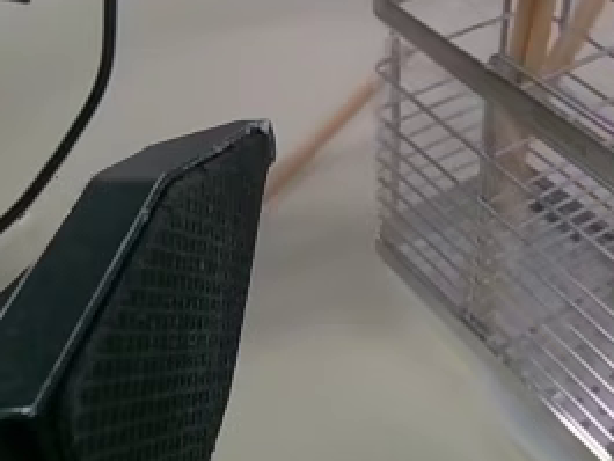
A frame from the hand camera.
the surface at (392, 378) → the surface at (105, 401) length (mm) = 302
distance from camera to the surface at (300, 135) (mm) = 469
the surface at (432, 255) camera depth (mm) = 387
range to the surface at (105, 401) (mm) = 68
viewer distance to the surface at (501, 445) (mm) = 336
the surface at (392, 378) depth value (mm) = 362
depth of the surface at (237, 253) (mm) = 95
range the surface at (522, 12) to the surface at (432, 255) (mm) = 125
